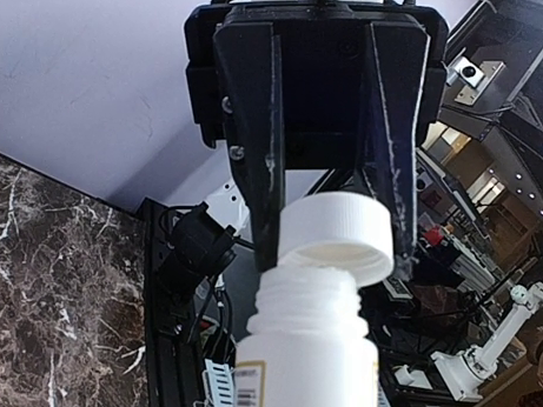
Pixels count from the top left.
which is nearer, the spot at (60, 134) or the spot at (455, 300)
The spot at (60, 134).

What's the depth to the spot at (108, 180)?
705 millimeters.

From the camera's point of view, which is nearer: the spot at (379, 21) or the spot at (439, 320)?
The spot at (379, 21).

What depth does the camera see the spot at (107, 12) at?
543 millimeters.

What distance is the spot at (156, 368) from the camera at?
454 millimeters.

